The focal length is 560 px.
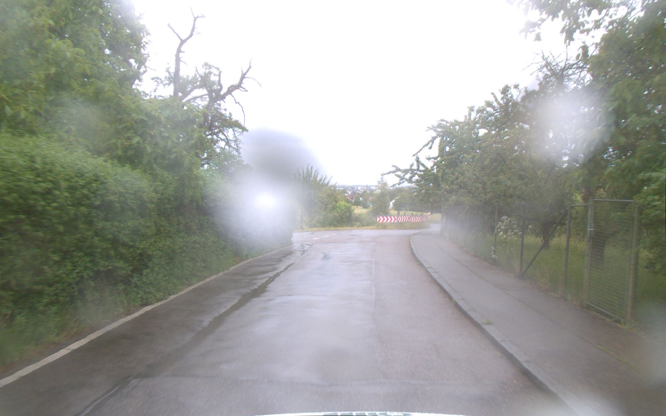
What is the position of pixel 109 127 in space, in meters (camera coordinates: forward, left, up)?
(8.75, 3.57, 1.16)

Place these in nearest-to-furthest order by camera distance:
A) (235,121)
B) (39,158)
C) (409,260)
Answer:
(39,158) < (409,260) < (235,121)

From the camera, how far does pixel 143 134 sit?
8439 mm

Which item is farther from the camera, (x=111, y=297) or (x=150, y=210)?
(x=150, y=210)

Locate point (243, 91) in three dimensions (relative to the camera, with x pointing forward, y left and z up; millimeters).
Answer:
(19715, 3336, 3791)

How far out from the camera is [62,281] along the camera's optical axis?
6176 millimetres

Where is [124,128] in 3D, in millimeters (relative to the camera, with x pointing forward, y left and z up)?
(8279, 3165, 1070)

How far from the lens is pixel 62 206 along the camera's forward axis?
19.0ft

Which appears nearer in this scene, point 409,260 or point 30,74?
point 30,74

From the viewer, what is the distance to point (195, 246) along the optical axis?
1034cm

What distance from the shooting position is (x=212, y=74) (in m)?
19.1

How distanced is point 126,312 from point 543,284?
23.6 feet

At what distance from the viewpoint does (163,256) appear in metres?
8.82

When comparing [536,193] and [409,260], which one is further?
[536,193]

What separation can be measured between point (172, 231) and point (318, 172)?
6034 centimetres

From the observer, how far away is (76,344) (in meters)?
6.11

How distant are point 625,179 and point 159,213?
21.8 feet

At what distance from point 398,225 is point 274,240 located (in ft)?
109

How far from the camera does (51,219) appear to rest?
5691 mm

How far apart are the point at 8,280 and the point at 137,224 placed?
90.7 inches

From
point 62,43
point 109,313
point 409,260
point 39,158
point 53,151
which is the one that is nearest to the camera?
point 39,158

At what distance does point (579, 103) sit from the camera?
1067 cm

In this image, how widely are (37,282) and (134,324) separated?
1616 millimetres
